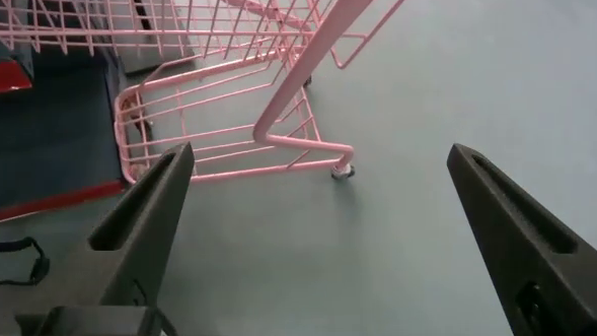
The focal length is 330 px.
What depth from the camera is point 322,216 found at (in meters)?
1.05

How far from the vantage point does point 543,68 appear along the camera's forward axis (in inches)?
56.37

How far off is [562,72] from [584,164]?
418 mm

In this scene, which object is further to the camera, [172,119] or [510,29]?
[510,29]

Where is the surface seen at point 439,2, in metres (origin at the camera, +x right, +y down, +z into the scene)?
(0.589, -0.692, 1.401)

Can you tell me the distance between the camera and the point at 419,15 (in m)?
1.36

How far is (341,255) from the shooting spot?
1.03 metres

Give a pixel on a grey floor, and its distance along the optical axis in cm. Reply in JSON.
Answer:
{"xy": [377, 277], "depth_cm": 103.3}

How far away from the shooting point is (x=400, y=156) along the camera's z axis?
1.17 meters

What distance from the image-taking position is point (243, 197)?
101.8 cm

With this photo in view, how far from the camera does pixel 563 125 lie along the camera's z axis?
1366 millimetres

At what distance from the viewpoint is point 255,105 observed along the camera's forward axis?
1093mm

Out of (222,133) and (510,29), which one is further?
(510,29)

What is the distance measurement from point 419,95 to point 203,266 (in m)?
0.95

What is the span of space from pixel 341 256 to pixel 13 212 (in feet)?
2.82

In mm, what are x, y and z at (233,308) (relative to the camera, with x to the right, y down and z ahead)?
(-182, 391, 932)

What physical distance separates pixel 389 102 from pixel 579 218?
2.683 feet

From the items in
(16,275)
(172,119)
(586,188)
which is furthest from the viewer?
(586,188)
